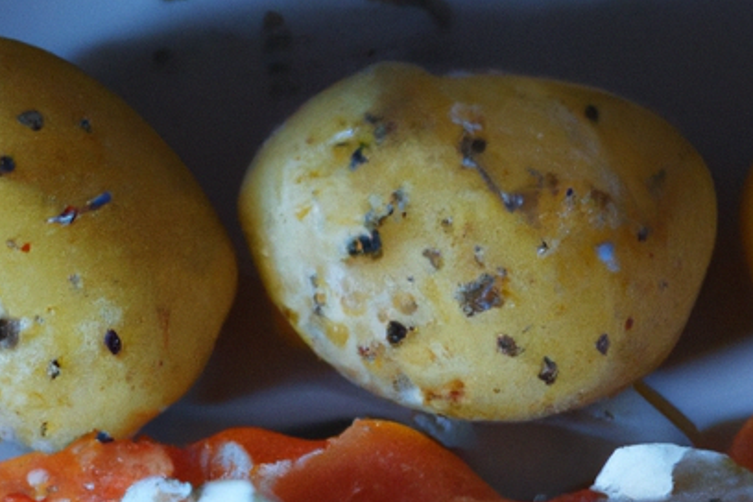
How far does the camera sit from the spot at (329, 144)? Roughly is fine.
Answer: 207 millimeters
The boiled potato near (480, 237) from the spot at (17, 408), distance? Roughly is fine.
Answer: 70 millimeters
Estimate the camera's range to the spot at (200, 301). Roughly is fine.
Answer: 217 millimeters
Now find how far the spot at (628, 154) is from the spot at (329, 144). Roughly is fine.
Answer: 42 millimeters
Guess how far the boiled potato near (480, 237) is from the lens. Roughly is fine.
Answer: 202 millimeters
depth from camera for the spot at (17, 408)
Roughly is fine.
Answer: 212 millimeters
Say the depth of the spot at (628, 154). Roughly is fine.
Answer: 209 millimeters
